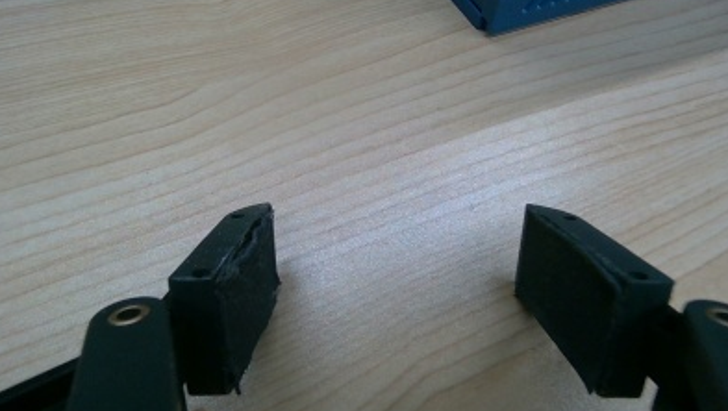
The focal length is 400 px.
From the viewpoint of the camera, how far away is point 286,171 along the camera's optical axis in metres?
0.124

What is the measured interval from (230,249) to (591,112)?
127 mm

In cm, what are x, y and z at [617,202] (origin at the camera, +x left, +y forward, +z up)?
(-7.5, 12.0, 0.1)

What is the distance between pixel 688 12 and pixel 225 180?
7.64 inches

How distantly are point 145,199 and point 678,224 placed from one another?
0.156m

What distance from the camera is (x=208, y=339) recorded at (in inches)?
2.59

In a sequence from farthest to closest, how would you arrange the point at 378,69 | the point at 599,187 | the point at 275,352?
the point at 378,69
the point at 599,187
the point at 275,352

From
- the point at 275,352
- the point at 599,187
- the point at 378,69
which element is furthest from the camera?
the point at 378,69

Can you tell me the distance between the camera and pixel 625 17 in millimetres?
164

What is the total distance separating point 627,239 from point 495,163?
1.66 inches

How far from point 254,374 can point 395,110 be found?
0.302ft

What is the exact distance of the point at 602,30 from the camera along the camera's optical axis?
0.525 ft

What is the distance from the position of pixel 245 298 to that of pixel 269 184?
53mm

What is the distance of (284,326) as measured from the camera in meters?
0.100

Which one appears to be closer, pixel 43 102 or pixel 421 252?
pixel 421 252

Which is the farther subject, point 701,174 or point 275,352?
point 701,174

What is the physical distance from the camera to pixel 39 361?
0.094 m

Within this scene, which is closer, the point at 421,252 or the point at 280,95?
the point at 421,252

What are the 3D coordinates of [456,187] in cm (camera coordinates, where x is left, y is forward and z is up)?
(-2.8, 12.2, 0.5)

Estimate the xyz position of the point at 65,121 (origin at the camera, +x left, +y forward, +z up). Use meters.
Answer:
(0.101, 0.133, 0.028)

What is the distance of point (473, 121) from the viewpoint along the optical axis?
0.135 metres

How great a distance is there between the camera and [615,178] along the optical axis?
12.4 centimetres

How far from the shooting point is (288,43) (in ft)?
0.506
